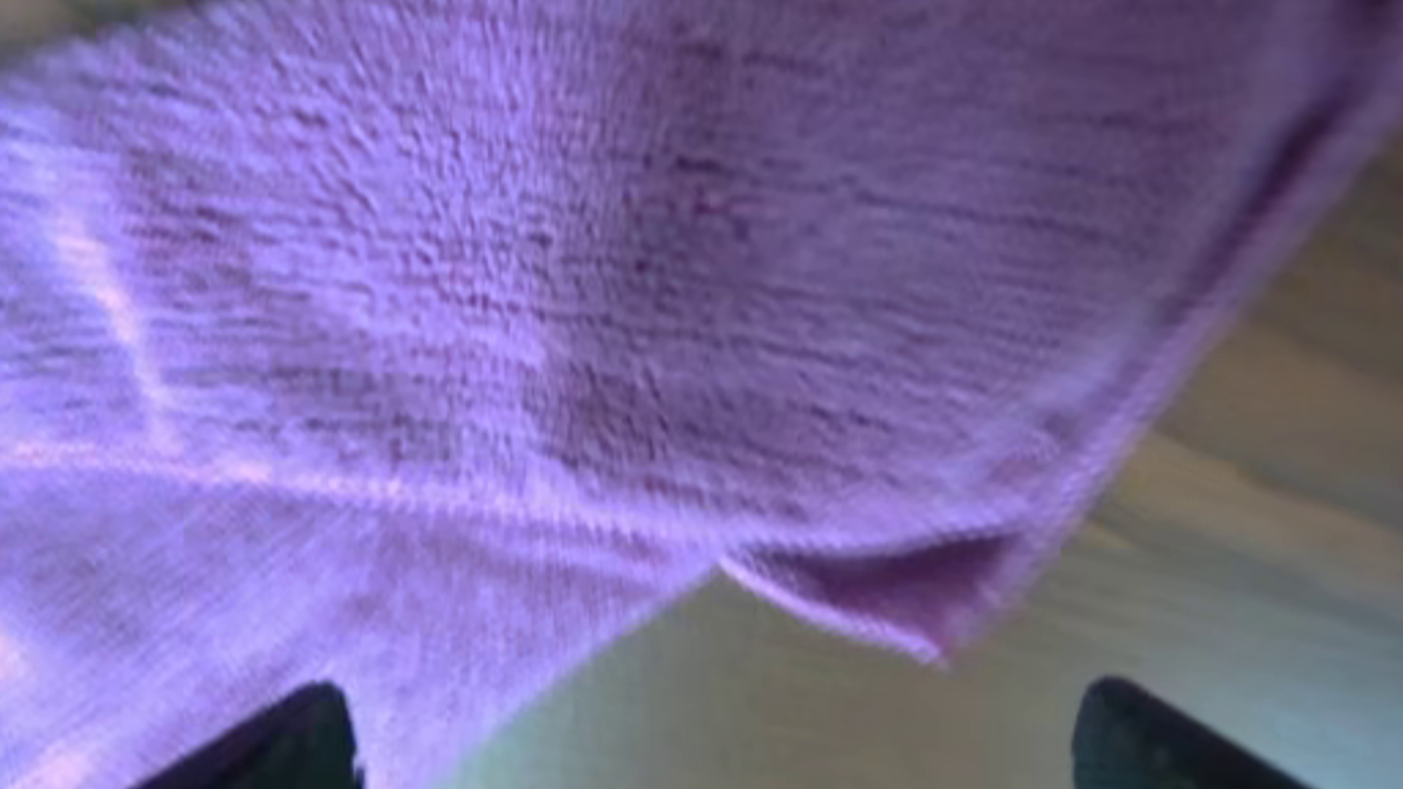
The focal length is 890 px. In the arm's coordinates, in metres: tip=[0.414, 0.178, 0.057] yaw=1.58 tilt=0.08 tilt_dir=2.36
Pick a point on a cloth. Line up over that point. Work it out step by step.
Cloth: at (494, 280)
Going straight down, the gripper lands at: (684, 506)
Error right in the image ≈ -0.029 m
Error up in the image ≈ 0.037 m
Image right, in the arm's axes = (cos(yaw), sin(yaw)) = (cos(1.58), sin(1.58)) = (-0.009, 1.000)
Image up, in the arm's axes = (-sin(yaw), cos(yaw)) = (-1.000, -0.009)
Move = error right × image right + error up × image up = -0.029 × (-0.009, 1.000) + 0.037 × (-1.000, -0.009) = (-0.037, -0.029) m
Goal = tip + move = (0.414, 0.178) + (-0.037, -0.029) = (0.377, 0.149) m
Length of the move = √((-0.037)² + (-0.029)²) = 0.047 m
Lined up already (within 0.02 m)? 0.047 ≥ 0.02, so no
